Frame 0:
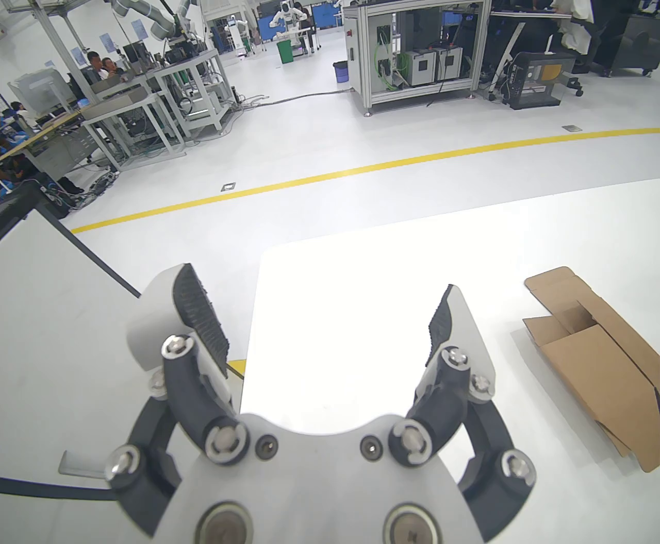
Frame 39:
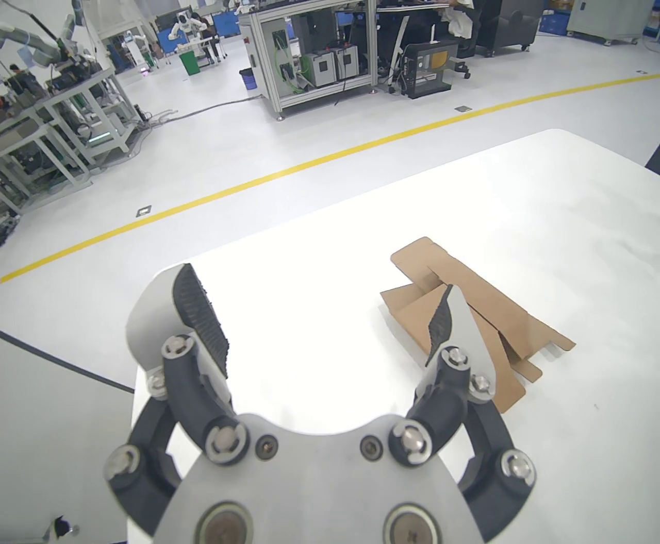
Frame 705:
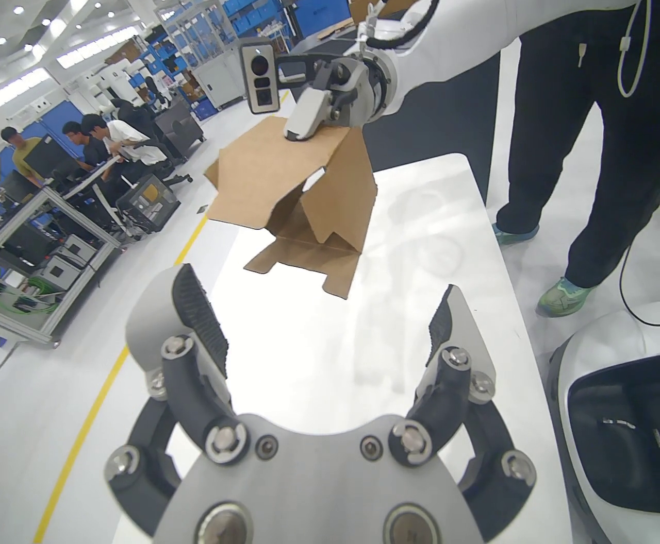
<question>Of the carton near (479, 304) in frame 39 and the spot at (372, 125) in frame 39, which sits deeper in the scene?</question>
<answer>spot at (372, 125) in frame 39</answer>
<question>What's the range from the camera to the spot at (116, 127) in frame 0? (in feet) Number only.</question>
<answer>9.8</answer>
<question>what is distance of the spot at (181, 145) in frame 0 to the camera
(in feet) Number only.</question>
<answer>9.8</answer>
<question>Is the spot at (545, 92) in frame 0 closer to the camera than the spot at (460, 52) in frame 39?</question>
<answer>yes</answer>
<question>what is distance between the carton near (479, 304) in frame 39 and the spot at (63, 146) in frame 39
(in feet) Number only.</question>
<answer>13.0</answer>
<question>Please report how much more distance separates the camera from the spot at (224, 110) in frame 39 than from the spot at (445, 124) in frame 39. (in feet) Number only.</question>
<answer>3.9</answer>
